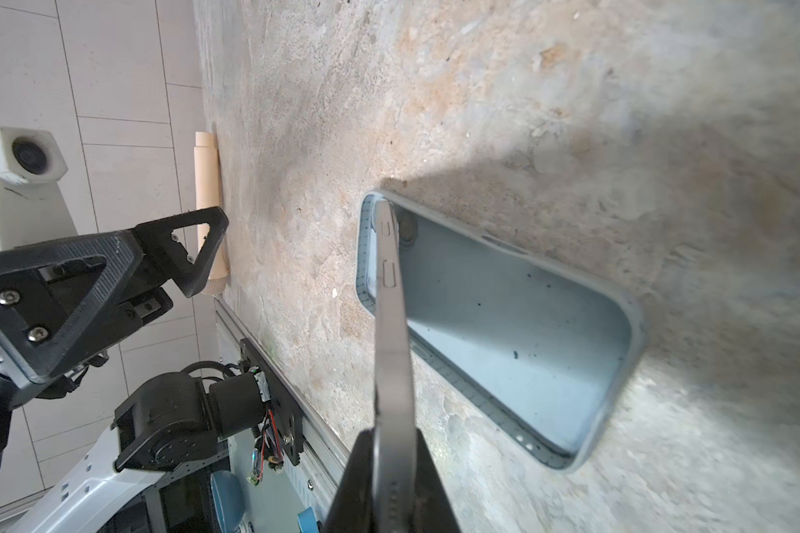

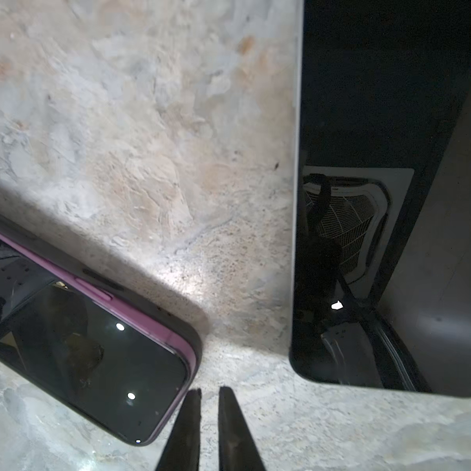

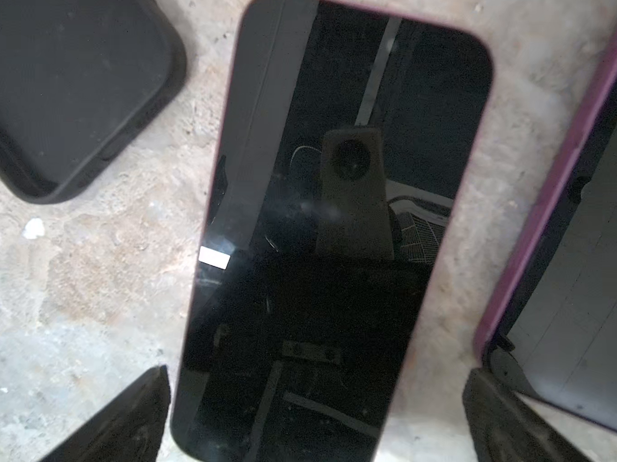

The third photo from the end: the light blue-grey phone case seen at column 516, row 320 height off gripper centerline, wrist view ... Up by 0.2 cm
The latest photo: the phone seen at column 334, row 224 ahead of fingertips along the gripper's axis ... 2.3 cm
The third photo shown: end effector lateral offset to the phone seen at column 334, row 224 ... Right by 0.9 cm
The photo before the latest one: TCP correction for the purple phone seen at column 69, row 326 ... Left by 6.0 cm; up by 0.7 cm
